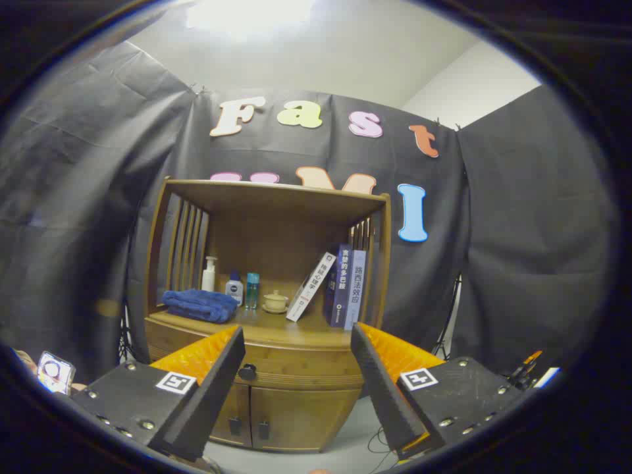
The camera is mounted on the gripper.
**Question:** How far away does the small dark knob at pixel (247, 372) sit from the point where this was shot?
**Answer:** Roughly 12.7 inches.

**Question:** How far does the camera sit from the soft blue towel at pixel (200, 305)?
**Answer:** That's 17.7 inches.

**Question:** I need to know: is the spot at pixel (396, 135) nearer the camera than the pale lidded cup at pixel (275, 302) is?
**Answer:** no

**Question:** Which is the more distant of the white pump bottle at pixel (209, 274) and the countertop at pixel (294, 332)?
**Answer:** The white pump bottle, it's more distant.

**Question:** Depth of the small white-and-blue bottle at pixel (234, 287) from the viewer?
**Answer:** 26.3 inches from the camera.

**Question:** Tell me: the spot at pixel (344, 377) or the spot at pixel (130, 193), which is nearer the camera?
**Answer:** The spot at pixel (344, 377) is the nearer one.

**Question:** What's the distance to the spot at pixel (391, 294) from the camera position?
**Answer:** That's 33.0 inches.

